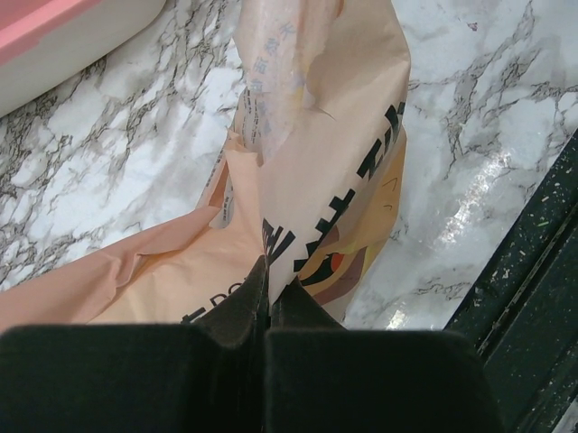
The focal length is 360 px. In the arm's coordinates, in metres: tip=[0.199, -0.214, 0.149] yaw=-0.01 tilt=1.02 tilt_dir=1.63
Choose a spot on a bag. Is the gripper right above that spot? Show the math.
Bag: at (302, 193)
Spot straight below the gripper: (304, 267)
Error right in the picture ≈ 0.016 m
Error up in the picture ≈ 0.020 m
Picture right, in the arm's axes = (cos(yaw), sin(yaw)) = (cos(-0.01), sin(-0.01)) = (1.000, -0.010)
Picture up, in the arm's axes = (-sin(yaw), cos(yaw)) = (0.010, 1.000)
Move = error right × picture right + error up × picture up = 0.016 × (1.000, -0.010) + 0.020 × (0.010, 1.000) = (0.016, 0.020) m
Target = tip + move = (0.199, -0.214) + (0.016, 0.020) = (0.215, -0.194) m
Distance to move = √(0.016² + 0.020²) = 0.026 m
Lined up (within 0.02 m)? 0.026 ≥ 0.02, so no
